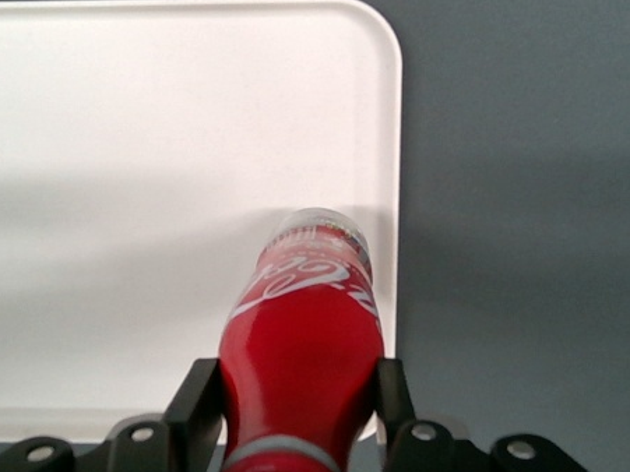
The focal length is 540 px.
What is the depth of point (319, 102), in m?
0.29
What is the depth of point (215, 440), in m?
0.14
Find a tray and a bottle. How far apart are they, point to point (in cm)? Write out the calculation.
Tray: pixel (90, 165), depth: about 30.6 cm
Bottle: pixel (301, 347), depth: about 14.1 cm
Difference in the image plane: about 14.1 cm
Depth difference = 30.6 - 14.1 = 16.5 cm
Total distance = sqrt(difference in the image plane^2 + depth difference^2) = sqrt(14.1^2 + 16.5^2) = 21.7 cm
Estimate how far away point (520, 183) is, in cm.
30.7
